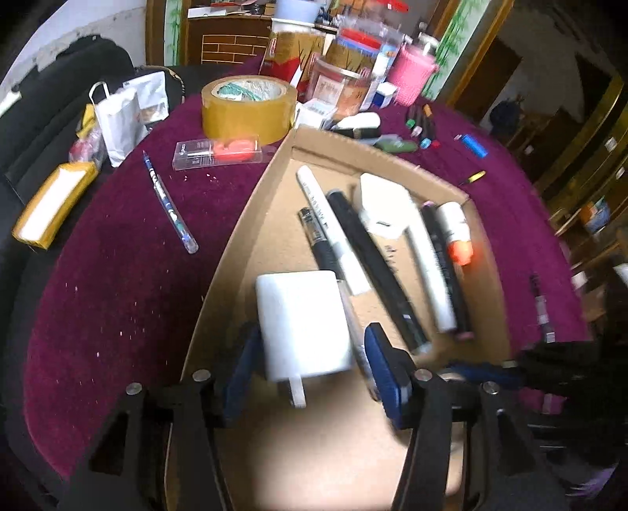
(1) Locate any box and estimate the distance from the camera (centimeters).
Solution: (x=243, y=232), 14 centimeters
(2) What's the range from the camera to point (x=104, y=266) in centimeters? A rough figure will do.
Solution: About 13 centimeters
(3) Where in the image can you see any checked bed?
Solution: Checked bed not visible
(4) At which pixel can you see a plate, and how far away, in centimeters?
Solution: No plate in view
